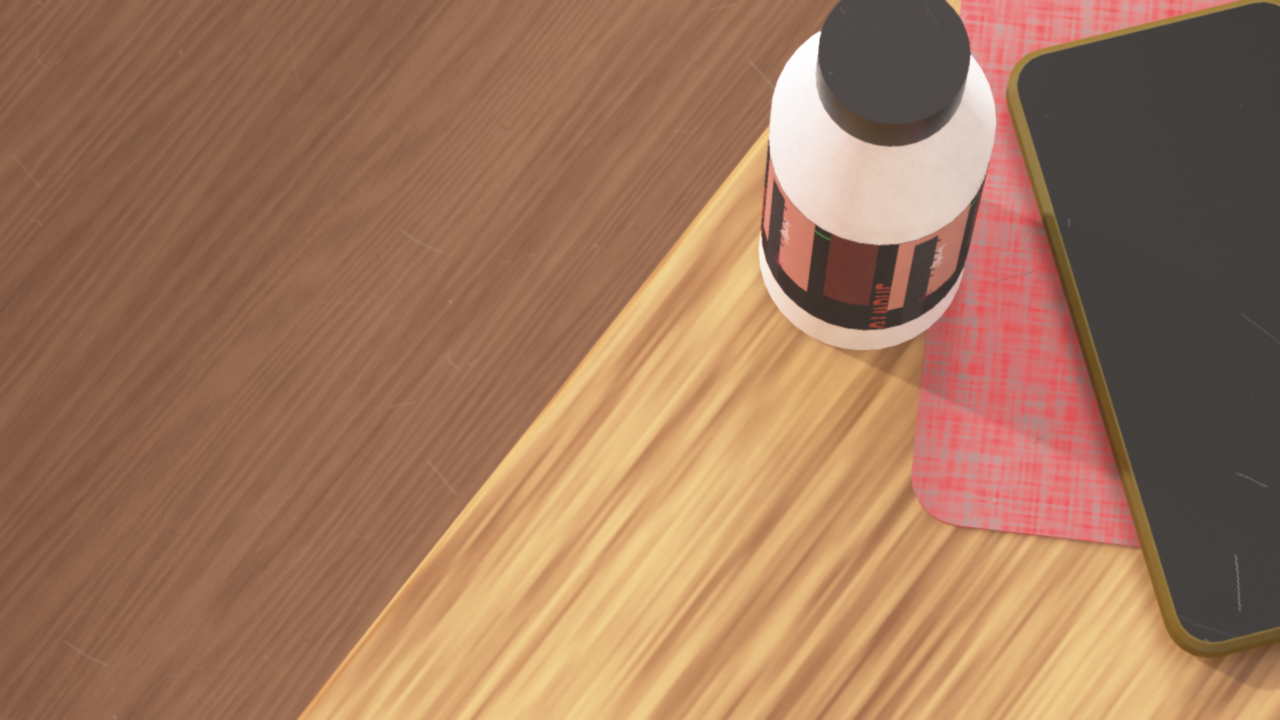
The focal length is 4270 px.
Point [603, 712] and the bottle @ [875, 172] are 0.15 meters apart.
Point [304, 467] and point [1242, 241] are 0.74 meters apart.
Point [841, 84] and point [268, 645] are 0.81 meters apart.
Point [169, 504] and point [213, 251] are 0.10 meters apart.
From the lens, the bottle @ [875, 172] is about 0.85 meters away.
Measured from the camera, point [304, 467] sits behind point [841, 84] by 0.80 meters.
Seen from the camera, point [268, 645] lies at a depth of 1.61 meters.
